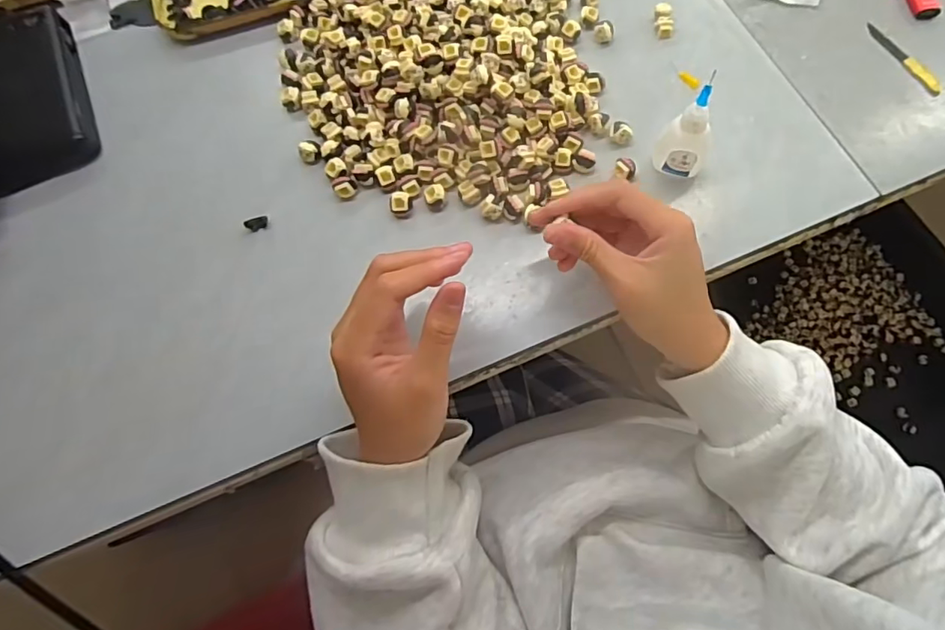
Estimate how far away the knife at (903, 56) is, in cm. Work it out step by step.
Edges: (868, 23), (941, 93)
Physical span parallel to the image plane ≈ 8.2 cm
Span in pixels = √((941 − 868)² + (93 − 23)²) = 101 px
Focal length ≈ 540 px
Depth = focal length × physical span ÷ span in pixels = 540 × 8.2 ÷ 101 = 43.8 cm
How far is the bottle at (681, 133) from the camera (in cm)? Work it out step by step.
Edges: (715, 71), (672, 177)
Physical span parallel to the image plane ≈ 7.7 cm
Span in pixels = √((715 − 672)² + (177 − 71)²) = 114 px
Depth = focal length × physical span ÷ span in pixels = 540 × 7.7 ÷ 114 = 36.5 cm
